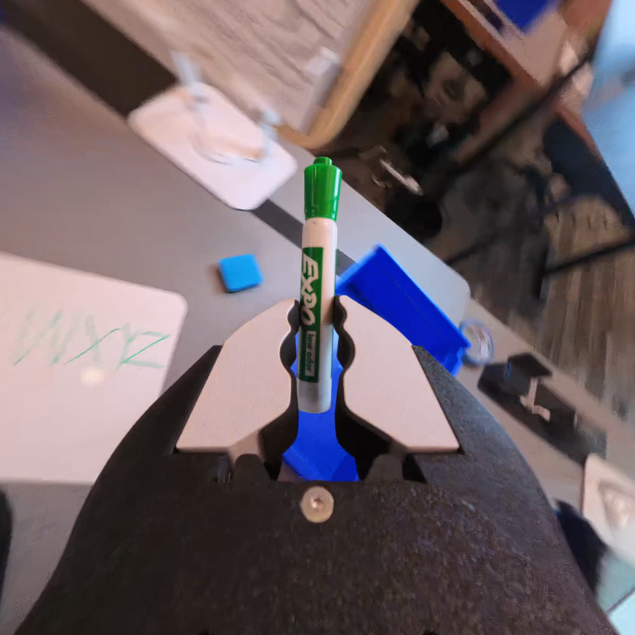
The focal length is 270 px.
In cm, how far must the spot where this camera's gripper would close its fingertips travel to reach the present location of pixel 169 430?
9.3

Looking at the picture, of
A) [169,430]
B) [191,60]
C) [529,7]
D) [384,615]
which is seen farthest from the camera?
[529,7]

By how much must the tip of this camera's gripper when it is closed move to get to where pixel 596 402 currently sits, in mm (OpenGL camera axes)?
(718, -227, -541)

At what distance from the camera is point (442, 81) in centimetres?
217.4

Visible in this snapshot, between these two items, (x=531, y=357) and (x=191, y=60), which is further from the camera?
(x=531, y=357)

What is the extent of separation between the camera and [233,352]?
0.092m

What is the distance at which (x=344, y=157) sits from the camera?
1558 millimetres

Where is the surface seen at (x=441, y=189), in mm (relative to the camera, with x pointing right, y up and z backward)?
(709, 733, -1524)

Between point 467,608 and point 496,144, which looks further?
point 496,144

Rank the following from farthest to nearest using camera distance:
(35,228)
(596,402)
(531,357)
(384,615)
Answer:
(596,402) → (531,357) → (35,228) → (384,615)

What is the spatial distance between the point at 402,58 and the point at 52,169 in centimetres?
230.8

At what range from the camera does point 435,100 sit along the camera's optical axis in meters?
2.057

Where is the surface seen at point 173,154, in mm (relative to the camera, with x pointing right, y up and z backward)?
(-227, 257, -421)

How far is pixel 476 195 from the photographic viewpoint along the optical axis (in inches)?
74.22

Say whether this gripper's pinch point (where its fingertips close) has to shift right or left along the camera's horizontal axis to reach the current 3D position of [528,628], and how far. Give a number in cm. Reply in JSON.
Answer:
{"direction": "right", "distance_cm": 3.0}

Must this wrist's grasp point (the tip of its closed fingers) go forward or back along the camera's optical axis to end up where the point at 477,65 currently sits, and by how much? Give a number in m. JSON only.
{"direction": "forward", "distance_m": 0.958}

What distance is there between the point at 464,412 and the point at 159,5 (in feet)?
1.542

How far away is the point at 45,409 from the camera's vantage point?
29.2 cm

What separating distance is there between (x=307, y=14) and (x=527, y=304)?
2.142 metres

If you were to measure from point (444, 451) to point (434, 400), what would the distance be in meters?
0.015

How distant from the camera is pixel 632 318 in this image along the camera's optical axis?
2.256 m

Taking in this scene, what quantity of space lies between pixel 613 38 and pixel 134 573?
50.9 centimetres

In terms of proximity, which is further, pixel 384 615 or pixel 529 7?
pixel 529 7

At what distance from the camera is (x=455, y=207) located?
1770 millimetres

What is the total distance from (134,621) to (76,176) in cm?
50.8

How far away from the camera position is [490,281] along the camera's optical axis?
1.747 meters

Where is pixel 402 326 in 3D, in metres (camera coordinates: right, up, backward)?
(0.149, -0.016, -0.467)
